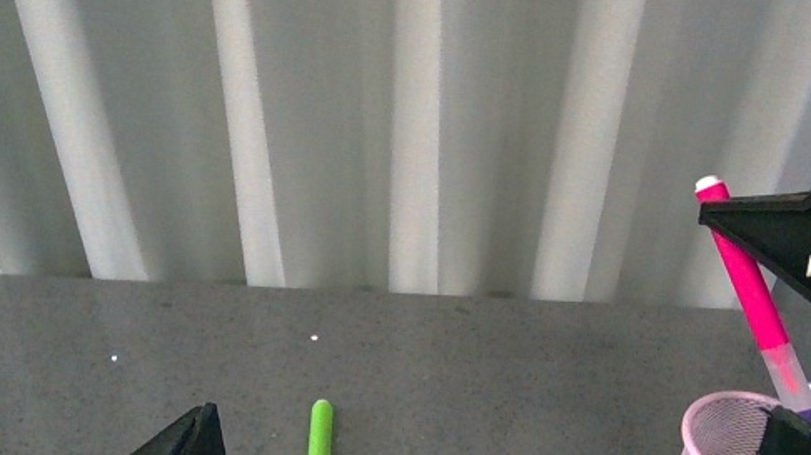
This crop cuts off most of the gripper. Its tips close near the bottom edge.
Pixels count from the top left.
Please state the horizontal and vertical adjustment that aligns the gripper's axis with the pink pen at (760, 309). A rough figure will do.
Right 16 cm and down 10 cm
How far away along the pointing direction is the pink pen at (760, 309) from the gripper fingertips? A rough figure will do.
Approximately 20 cm
